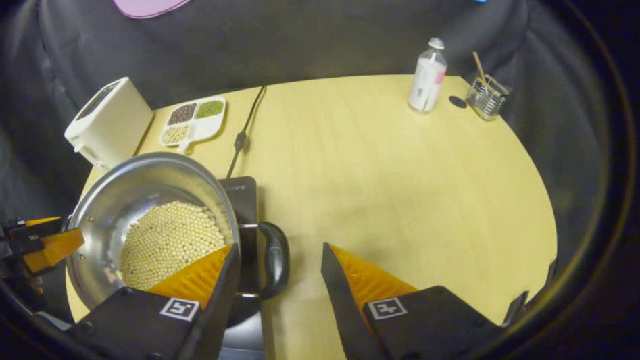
pixel x=127, y=66 farther than pixel x=113, y=157 by: 5 cm
pixel x=143, y=117 farther than pixel x=378, y=302 by: 29 cm
pixel x=418, y=36 farther than pixel x=296, y=184 by: 9 cm
pixel x=349, y=122 depth: 40 cm
